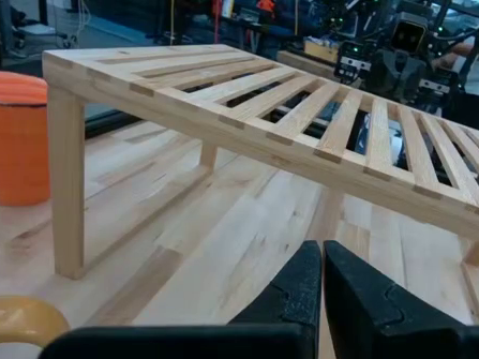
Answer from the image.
**Question:** From the camera's view, which side of the gripper, left or right, is the same side the orange mug is on?
**Answer:** Left.

**Question:** If you had to nudge the orange mug out of the gripper's reach, which direction, left or right, in the camera frame would you nudge it?
**Answer:** Left.

